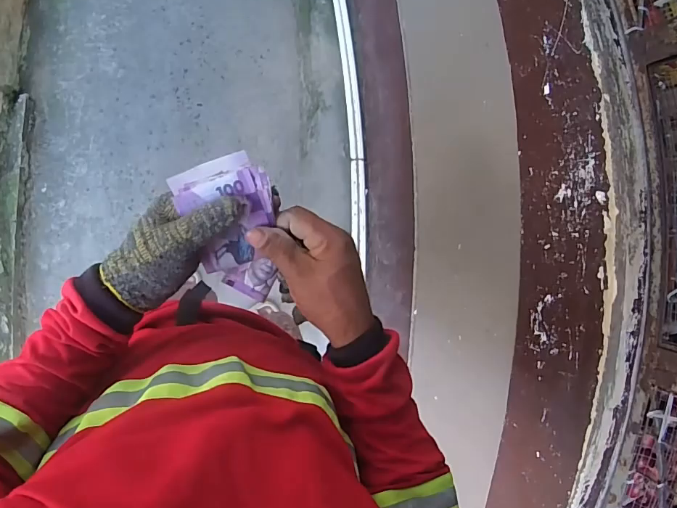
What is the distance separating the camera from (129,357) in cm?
39.1

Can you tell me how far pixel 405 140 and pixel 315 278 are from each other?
0.784 m

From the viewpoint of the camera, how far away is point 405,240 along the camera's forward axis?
108.5 centimetres

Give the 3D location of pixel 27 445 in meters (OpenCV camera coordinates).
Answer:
(-0.256, 0.165, 0.285)

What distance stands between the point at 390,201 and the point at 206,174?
869mm

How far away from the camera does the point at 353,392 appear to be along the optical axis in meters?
0.372

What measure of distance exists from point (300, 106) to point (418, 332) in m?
0.814

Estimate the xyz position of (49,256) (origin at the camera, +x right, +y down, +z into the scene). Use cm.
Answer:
(-88.5, -0.3, 117.6)

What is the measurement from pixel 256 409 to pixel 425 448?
175 mm

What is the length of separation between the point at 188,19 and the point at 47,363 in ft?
4.528

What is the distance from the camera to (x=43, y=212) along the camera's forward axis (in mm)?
1161

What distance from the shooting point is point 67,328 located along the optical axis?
0.310 m

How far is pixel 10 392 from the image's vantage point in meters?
0.282

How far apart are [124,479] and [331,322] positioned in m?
0.207

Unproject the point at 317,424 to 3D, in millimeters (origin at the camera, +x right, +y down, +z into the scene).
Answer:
(-12, 133, 334)

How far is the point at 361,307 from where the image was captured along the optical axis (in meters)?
0.378

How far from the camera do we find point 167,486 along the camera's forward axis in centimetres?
20.7

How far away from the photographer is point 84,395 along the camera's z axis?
34.0 cm
